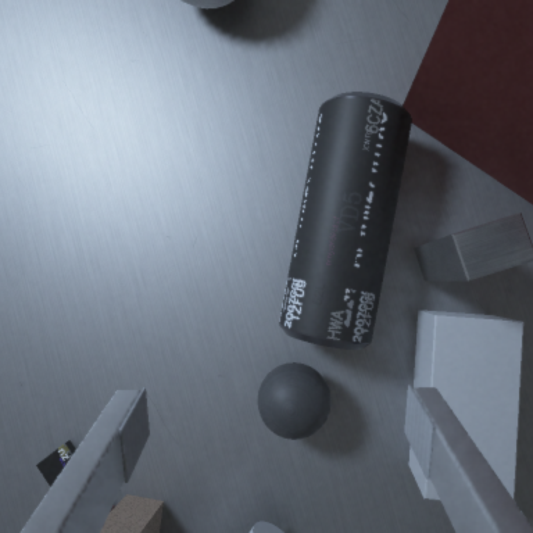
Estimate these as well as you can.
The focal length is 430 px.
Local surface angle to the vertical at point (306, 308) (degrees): 62°
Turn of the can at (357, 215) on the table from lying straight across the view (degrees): 79°
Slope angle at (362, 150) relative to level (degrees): 4°
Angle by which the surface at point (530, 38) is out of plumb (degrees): 0°
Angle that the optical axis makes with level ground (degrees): 82°
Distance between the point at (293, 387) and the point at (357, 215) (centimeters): 10 centimetres
